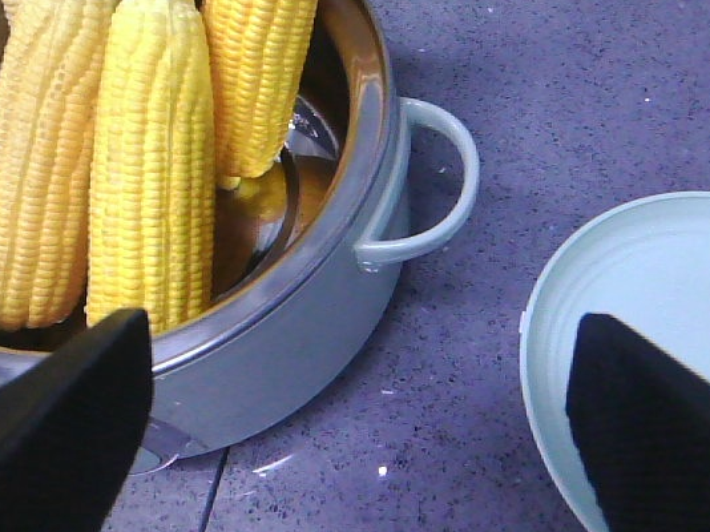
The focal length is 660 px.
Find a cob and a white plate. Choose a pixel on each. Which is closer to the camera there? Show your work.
Cob: pixel (153, 149), depth ≈ 26.2 cm
White plate: pixel (692, 267), depth ≈ 35.1 cm
Comparison: 26.2 < 35.1
Closer: cob
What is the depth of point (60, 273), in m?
0.294
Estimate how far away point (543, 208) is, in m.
0.387
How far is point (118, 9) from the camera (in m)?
0.268
